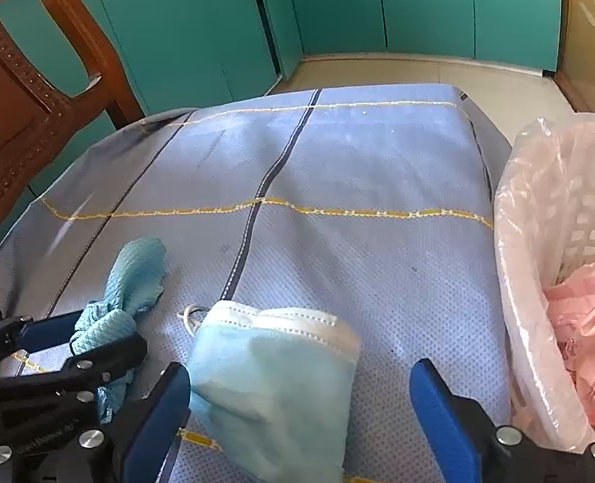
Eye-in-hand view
The cloth at pixel (135, 269) is how far from the camera, in cm? No need to be exact. -> 20
I'd like the distance from the camera to the crumpled blue face mask at pixel (273, 379). (in cm) No need to be exact. -> 12
Estimate depth: the pink bag at pixel (590, 304). (in cm) No need to be exact. -> 16
What is the Euclidean distance between the cloth at pixel (135, 269) and the crumpled blue face mask at pixel (273, 379), in cm? No need to be exact. -> 12
Which is closer to the camera if you compare the point at (579, 148) and the point at (400, 397)? -> point at (400, 397)
Estimate how far from the lens the point at (104, 242) is. (in cm) No need to be exact. -> 27
Figure out whether the point at (247, 15) or the point at (362, 29) is nearer the camera. -> point at (247, 15)
If you measured straight from the point at (579, 148) to the pink bag at pixel (590, 304) with a ruler, what would you get, in cm? No need to be exact. -> 10
